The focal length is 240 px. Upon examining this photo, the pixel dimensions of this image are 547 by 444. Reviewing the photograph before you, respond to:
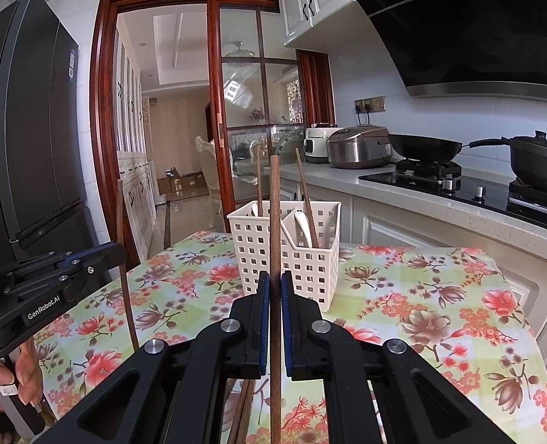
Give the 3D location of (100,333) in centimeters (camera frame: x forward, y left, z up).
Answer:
(29.6, 29.0, -18.7)

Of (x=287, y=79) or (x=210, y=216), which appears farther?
(x=210, y=216)

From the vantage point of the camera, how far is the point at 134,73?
232.5cm

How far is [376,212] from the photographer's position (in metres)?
0.72

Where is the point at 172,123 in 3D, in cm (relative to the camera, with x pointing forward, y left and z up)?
(518.3, 245.3, 239.6)

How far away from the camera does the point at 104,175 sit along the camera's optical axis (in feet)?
3.75

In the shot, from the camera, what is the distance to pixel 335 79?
4.864ft

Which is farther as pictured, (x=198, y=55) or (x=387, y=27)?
(x=198, y=55)

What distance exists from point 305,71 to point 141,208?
6.714 ft

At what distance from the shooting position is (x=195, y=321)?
339 millimetres

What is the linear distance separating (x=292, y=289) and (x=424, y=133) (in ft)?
4.12

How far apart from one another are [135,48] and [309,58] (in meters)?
2.34

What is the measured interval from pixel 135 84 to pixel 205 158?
155.7cm

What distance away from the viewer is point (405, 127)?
1.09 m

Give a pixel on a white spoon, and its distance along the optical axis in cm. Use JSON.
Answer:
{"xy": [304, 227], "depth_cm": 35.9}

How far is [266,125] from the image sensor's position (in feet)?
5.20

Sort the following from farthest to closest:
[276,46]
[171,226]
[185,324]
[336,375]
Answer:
[171,226] → [276,46] → [185,324] → [336,375]

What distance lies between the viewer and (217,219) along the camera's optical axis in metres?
2.99
